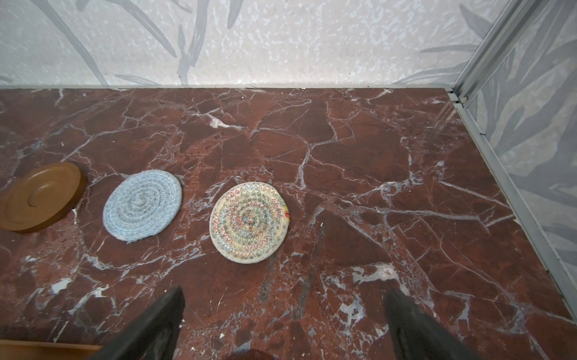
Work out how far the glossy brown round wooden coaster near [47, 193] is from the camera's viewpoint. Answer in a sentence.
I'd estimate 12.0 inches.
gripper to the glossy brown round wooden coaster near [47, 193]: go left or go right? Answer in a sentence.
I'd say left.
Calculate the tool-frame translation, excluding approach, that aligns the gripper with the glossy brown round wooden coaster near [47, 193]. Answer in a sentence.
Shift 13.8 inches left and 2.5 inches down.
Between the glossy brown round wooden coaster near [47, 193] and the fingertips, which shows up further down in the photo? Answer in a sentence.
The fingertips are further down in the photo.
